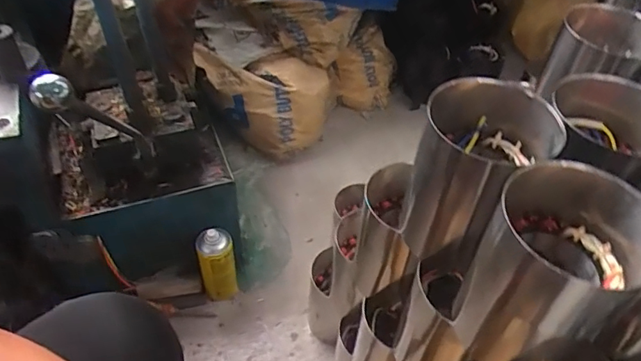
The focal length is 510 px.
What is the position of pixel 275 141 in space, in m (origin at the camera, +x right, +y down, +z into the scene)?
(-0.109, -0.096, 1.242)

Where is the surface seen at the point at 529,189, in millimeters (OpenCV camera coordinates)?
(180, 8, 434)

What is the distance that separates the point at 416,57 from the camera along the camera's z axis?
148.9cm

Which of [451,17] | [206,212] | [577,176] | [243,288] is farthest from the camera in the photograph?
[451,17]

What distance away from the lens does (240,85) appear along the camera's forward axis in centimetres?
118.4

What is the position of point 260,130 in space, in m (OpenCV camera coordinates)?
(-0.145, -0.121, 1.236)

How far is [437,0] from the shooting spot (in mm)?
1400

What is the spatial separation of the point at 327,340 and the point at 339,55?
0.680 metres

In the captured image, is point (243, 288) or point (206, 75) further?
point (206, 75)

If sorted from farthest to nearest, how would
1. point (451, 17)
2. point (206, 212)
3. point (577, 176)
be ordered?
point (451, 17) > point (206, 212) > point (577, 176)

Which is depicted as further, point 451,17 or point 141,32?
point 451,17

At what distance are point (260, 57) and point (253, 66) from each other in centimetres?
3.0

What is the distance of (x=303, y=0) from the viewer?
117.9 centimetres

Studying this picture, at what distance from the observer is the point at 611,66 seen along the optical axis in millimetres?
574

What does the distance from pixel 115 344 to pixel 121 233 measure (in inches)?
17.83

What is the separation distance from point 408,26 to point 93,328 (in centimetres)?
122.0

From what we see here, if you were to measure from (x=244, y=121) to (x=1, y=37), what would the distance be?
579 millimetres

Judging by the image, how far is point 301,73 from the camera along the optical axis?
48.75 inches

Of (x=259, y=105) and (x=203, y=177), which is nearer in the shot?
(x=203, y=177)

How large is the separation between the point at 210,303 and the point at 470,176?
2.184 ft

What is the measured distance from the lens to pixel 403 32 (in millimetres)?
1455

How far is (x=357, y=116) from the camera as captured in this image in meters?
1.450

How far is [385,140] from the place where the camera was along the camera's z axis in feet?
4.539
